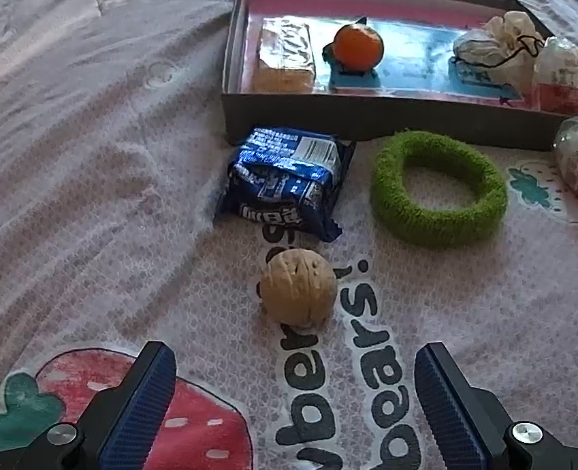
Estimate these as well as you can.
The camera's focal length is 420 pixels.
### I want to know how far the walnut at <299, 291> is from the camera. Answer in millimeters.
166mm

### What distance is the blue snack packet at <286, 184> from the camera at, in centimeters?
19.8cm

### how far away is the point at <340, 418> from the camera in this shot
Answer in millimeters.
149mm

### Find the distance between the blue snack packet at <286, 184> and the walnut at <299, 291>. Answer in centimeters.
5.7cm

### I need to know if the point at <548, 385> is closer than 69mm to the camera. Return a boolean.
False

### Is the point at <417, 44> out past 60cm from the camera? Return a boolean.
False

